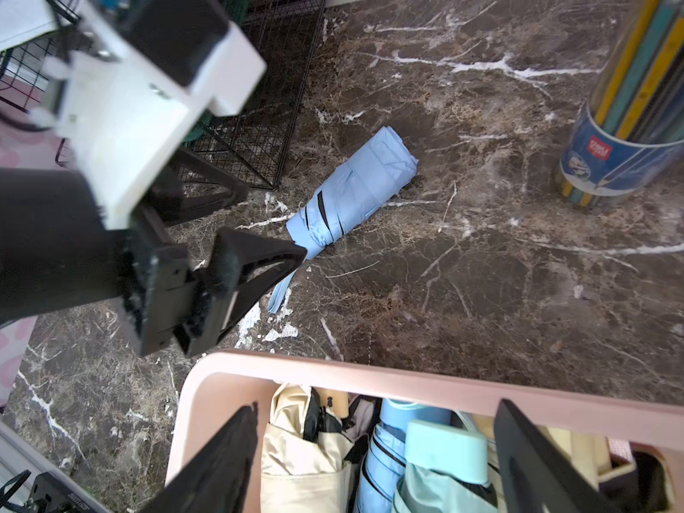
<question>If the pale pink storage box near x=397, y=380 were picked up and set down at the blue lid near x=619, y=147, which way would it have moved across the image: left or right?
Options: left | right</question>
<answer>right</answer>
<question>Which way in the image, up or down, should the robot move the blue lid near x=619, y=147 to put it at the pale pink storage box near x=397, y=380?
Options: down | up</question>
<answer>down</answer>
